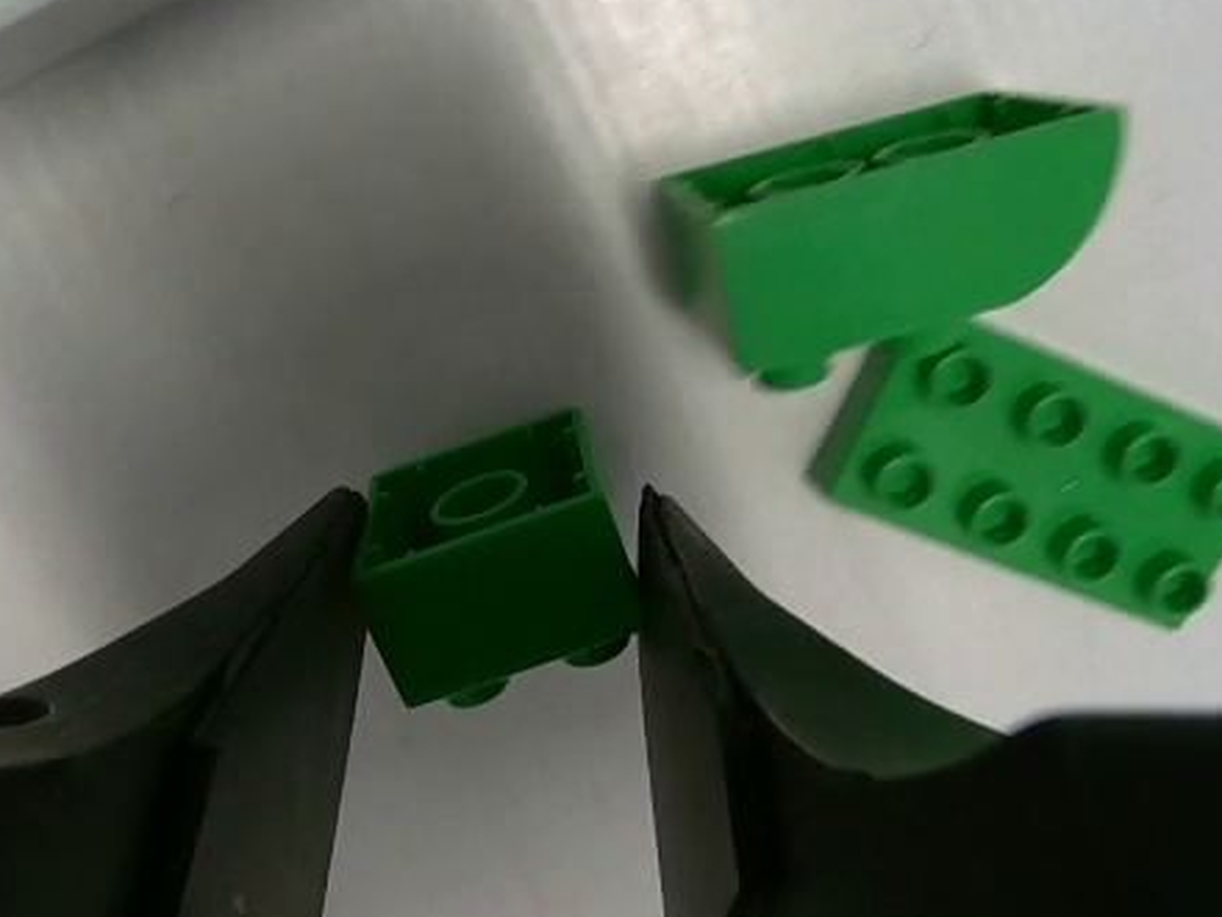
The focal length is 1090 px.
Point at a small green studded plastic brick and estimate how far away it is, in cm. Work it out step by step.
Location: (973, 437)
Endpoints: (1009, 565), (1085, 368)
Size in pixels = √((1085 − 1009)² + (565 − 368)²) = 211 px
Physical size ≈ 3.1 cm
Depth = focal length × physical size / size in pixels = 1090 × 3.1 / 211 = 16.0 cm
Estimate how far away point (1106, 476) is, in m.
0.16
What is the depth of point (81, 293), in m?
0.14
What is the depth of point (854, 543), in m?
0.17
